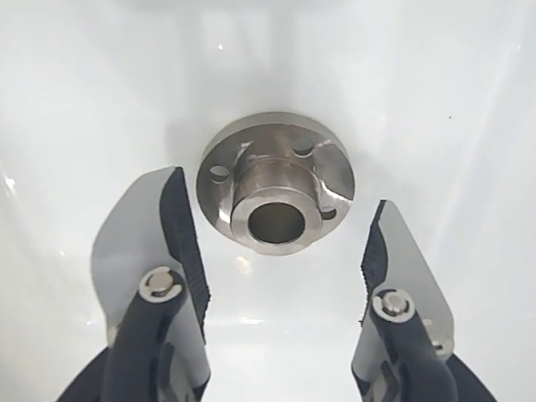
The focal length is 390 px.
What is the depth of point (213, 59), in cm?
11.6
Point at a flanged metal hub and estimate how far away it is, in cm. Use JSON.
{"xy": [276, 184], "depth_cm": 12.3}
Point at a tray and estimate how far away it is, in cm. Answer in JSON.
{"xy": [15, 22], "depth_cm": 10.6}
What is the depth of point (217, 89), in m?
0.122
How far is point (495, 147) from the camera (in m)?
0.137
